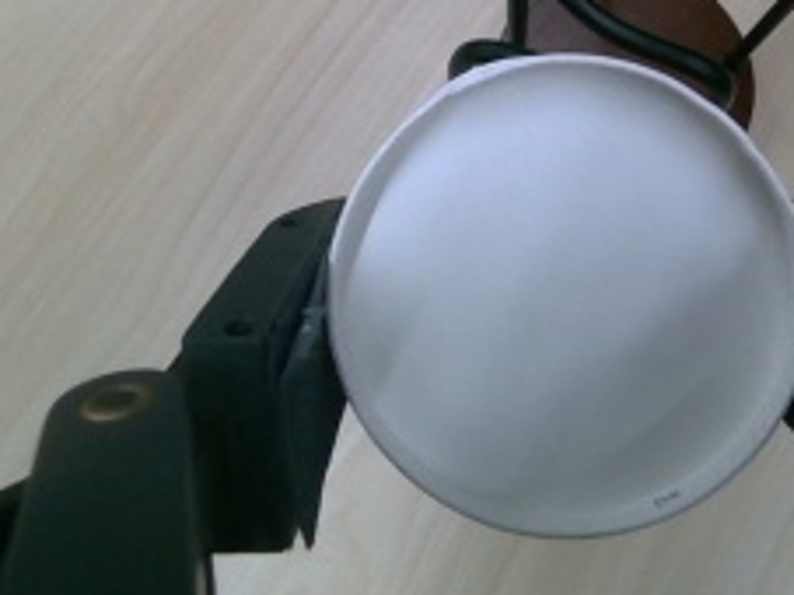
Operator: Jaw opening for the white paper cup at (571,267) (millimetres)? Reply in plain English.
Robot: The span of the white paper cup at (571,267) from edge to edge is 52 mm.
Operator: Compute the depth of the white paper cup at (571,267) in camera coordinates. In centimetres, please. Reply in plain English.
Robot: From the viewpoint of this photo, the white paper cup at (571,267) is 8.5 cm away.
